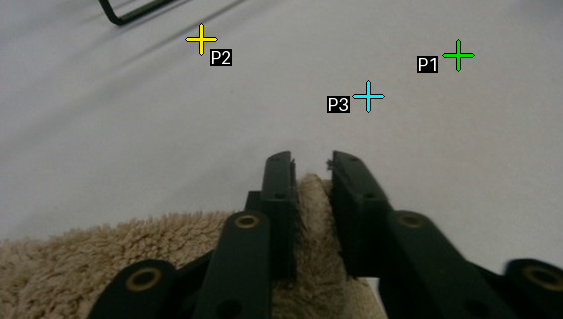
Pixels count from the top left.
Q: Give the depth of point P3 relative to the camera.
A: 16.3cm
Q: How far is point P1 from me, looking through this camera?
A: 18.8cm
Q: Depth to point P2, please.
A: 16.5cm
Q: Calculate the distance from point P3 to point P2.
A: 10.1cm
